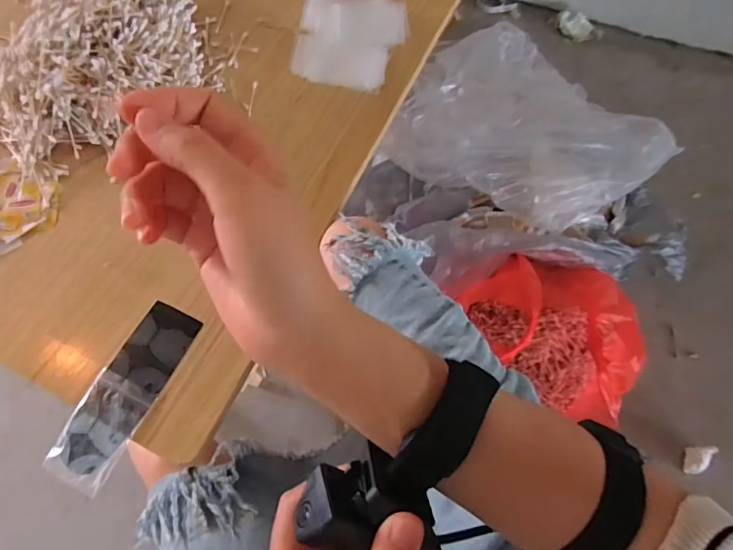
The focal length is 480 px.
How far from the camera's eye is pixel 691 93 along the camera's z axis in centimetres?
124.6

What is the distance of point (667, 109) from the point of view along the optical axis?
1274 millimetres

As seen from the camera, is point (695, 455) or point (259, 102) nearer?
point (259, 102)

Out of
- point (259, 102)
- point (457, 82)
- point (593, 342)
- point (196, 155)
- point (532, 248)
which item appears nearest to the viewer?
point (196, 155)

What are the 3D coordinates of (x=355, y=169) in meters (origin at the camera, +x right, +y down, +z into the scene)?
(-0.015, -0.127, 0.583)

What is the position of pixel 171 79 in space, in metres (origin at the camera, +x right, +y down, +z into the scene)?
(-0.242, -0.242, 0.574)

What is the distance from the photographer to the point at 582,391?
87.1 cm

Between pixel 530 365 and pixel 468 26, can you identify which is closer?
pixel 530 365

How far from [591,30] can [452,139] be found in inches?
25.42

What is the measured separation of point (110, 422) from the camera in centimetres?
43.5

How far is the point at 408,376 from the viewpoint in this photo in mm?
215

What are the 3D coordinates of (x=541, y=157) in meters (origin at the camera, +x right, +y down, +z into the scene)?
(0.309, -0.210, 0.892)

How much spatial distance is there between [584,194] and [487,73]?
349 millimetres

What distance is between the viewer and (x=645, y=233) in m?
1.009

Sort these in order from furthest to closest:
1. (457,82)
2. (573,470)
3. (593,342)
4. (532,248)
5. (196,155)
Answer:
(457,82) → (532,248) → (593,342) → (573,470) → (196,155)

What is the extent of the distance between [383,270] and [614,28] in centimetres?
118.5

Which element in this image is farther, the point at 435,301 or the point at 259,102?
the point at 259,102

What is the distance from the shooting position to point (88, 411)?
43.8 cm

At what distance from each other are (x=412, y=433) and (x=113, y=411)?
34.6 centimetres

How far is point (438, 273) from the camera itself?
82.1 centimetres

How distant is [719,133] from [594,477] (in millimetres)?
1312

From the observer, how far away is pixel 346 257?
48.8cm

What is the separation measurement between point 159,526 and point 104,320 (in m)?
0.220
